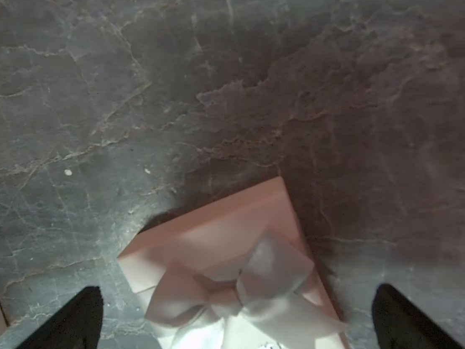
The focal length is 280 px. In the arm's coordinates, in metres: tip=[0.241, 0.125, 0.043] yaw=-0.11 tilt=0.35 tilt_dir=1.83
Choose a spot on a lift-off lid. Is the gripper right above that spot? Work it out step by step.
Lift-off lid: at (219, 229)
Going straight down, the gripper lands at: (238, 284)
Error right in the picture ≈ -0.008 m
Error up in the picture ≈ 0.018 m
Picture right, in the arm's axes = (cos(yaw), sin(yaw)) = (cos(-0.11), sin(-0.11)) = (0.994, -0.110)
Picture up, in the arm's axes = (-sin(yaw), cos(yaw)) = (0.110, 0.994)
Move = error right * picture right + error up * picture up = -0.008 * (0.994, -0.110) + 0.018 * (0.110, 0.994) = (-0.006, 0.019) m
Goal = tip + move = (0.241, 0.125) + (-0.006, 0.019) = (0.235, 0.144) m
Distance to move = sqrt((-0.006)^2 + 0.019^2) = 0.01992 m
Lined up (within 0.02 m)? 0.01992 < 0.02, so yes
